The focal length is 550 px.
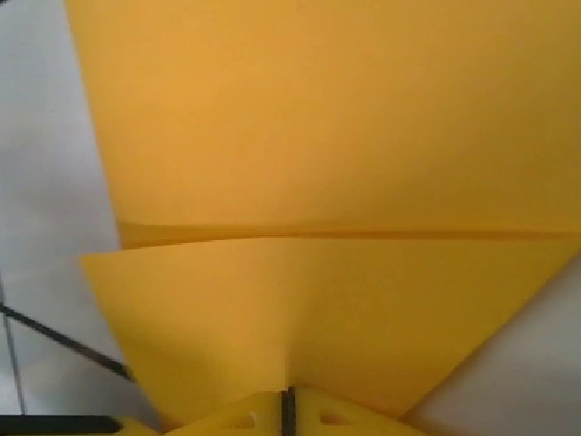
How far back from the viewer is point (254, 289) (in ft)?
0.315

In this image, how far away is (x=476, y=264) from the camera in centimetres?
6.9

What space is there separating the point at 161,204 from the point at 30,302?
3.76 inches

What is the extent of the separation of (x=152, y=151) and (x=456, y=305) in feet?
0.220

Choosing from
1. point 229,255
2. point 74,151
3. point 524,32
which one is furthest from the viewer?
point 74,151

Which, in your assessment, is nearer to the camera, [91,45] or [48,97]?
[91,45]

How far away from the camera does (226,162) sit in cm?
9.7

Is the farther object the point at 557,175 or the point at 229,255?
the point at 229,255

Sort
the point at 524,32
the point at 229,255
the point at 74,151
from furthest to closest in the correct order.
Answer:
the point at 74,151, the point at 229,255, the point at 524,32

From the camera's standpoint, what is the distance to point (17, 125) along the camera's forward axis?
0.520 ft

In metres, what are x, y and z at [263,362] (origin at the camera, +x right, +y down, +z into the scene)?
(-0.005, 0.026, 0.099)

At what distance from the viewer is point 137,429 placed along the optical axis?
0.123m

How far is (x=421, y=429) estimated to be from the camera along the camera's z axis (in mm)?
82

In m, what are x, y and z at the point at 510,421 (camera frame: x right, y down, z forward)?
(0.029, 0.027, 0.072)

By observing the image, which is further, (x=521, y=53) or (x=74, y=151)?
(x=74, y=151)

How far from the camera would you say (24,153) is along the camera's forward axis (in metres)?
0.159

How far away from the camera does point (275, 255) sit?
9.1cm

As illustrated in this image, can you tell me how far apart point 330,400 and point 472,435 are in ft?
0.068

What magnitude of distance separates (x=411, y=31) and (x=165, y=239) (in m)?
0.067

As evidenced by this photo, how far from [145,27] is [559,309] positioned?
0.084m

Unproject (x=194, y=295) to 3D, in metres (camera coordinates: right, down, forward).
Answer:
(-0.019, 0.015, 0.109)

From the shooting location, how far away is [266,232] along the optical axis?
0.307 feet
